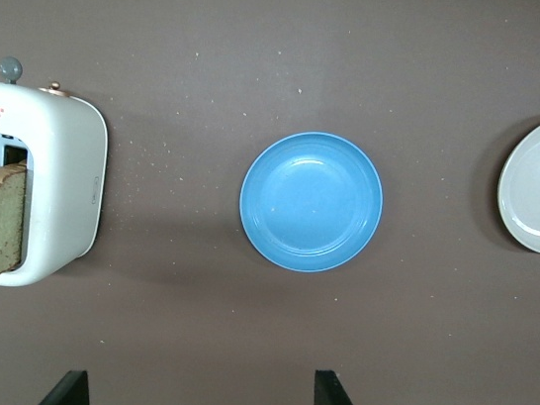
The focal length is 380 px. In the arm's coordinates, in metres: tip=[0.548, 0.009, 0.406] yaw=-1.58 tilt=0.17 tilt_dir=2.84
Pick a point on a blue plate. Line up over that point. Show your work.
Blue plate: pixel (311, 201)
Where the gripper would land: (233, 205)
Gap right in the image ~ 0.113 m
Gap up in the image ~ 0.005 m
Image right, in the arm's axes = (cos(yaw), sin(yaw)) = (cos(-1.58), sin(-1.58)) = (-0.009, -1.000)
Image up, in the arm's axes = (-sin(yaw), cos(yaw)) = (1.000, -0.009)
Move = gap right * image right + gap up * image up = 0.113 * (-0.009, -1.000) + 0.005 * (1.000, -0.009) = (0.004, -0.113) m
Target = tip + move = (0.548, 0.009) + (0.004, -0.113) = (0.552, -0.104) m
Distance to move = sqrt(0.004**2 + (-0.113)**2) = 0.113 m
Lined up before moving (within 0.02 m)? 0.113 >= 0.02, so no
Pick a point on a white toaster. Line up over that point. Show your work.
White toaster: pixel (66, 160)
Where the gripper would land: (233, 205)
Gap right in the image ~ -0.180 m
Gap up in the image ~ 0.077 m
Image right, in the arm's axes = (cos(yaw), sin(yaw)) = (cos(-1.58), sin(-1.58)) = (-0.009, -1.000)
Image up, in the arm's axes = (-sin(yaw), cos(yaw)) = (1.000, -0.009)
Move = gap right * image right + gap up * image up = -0.180 * (-0.009, -1.000) + 0.077 * (1.000, -0.009) = (0.079, 0.179) m
Target = tip + move = (0.548, 0.009) + (0.079, 0.179) = (0.627, 0.188) m
Distance to move = sqrt(0.079**2 + 0.179**2) = 0.196 m
Lined up before moving (within 0.02 m)? 0.196 >= 0.02, so no
